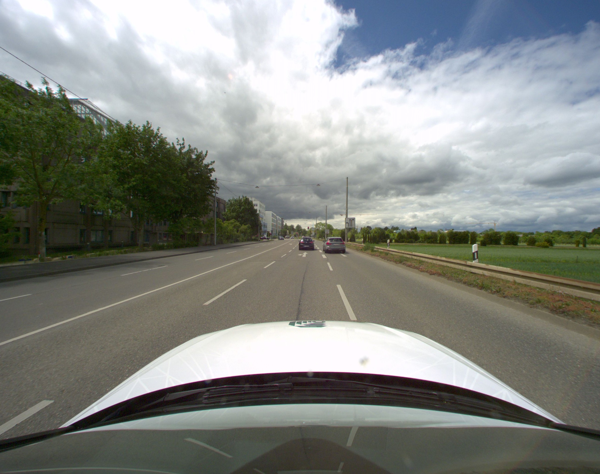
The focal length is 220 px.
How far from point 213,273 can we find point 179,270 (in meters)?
2.25

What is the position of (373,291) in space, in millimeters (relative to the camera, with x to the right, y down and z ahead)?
(1903, 1504, 6165)

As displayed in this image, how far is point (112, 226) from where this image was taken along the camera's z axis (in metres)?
31.7

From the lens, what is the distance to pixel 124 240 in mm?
33929

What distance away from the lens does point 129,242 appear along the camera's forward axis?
34640mm

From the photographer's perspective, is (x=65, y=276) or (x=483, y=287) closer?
(x=483, y=287)

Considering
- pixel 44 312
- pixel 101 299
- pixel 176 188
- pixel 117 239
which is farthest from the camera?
pixel 117 239

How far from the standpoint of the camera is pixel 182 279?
326 inches

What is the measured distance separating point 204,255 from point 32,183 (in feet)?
35.3

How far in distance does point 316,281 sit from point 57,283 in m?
9.08

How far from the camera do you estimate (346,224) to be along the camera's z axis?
33730 mm

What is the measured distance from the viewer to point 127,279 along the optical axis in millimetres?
8428

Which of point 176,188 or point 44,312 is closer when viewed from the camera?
point 44,312

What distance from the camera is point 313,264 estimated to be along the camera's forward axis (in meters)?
12.1

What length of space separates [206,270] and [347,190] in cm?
2736

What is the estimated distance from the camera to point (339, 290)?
6.37 m

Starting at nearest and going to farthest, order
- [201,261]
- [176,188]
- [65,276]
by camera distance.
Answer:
1. [65,276]
2. [201,261]
3. [176,188]

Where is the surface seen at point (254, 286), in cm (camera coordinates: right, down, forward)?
(-155, 157, 703)

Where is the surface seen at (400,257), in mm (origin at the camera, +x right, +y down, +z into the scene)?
(4780, 1085, 11198)

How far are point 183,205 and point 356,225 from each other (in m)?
24.0

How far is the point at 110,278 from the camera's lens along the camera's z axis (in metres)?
8.69

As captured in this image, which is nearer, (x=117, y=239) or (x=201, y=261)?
(x=201, y=261)

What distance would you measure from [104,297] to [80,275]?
5.60 meters
